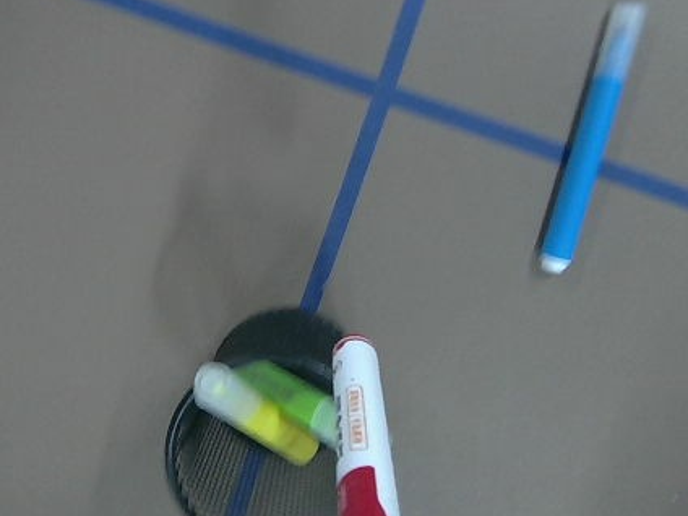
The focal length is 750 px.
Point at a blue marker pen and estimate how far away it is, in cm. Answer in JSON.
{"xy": [625, 21], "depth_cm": 37.0}
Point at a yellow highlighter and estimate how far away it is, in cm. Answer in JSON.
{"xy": [224, 395], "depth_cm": 30.0}
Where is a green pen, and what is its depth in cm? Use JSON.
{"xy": [304, 406], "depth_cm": 32.2}
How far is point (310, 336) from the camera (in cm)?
37.0
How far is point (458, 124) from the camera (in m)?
0.387
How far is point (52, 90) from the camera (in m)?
0.389
